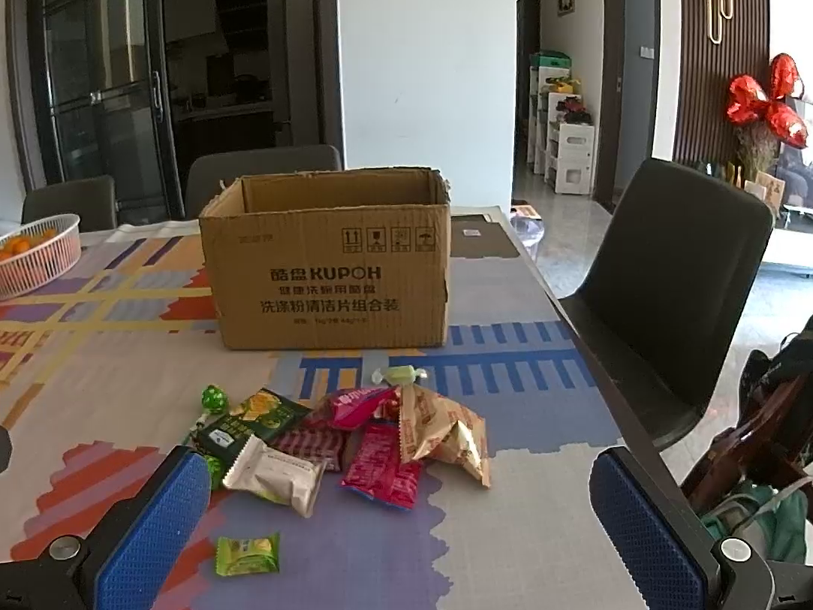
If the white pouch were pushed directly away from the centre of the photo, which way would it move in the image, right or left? left
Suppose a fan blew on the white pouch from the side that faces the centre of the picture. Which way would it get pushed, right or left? left
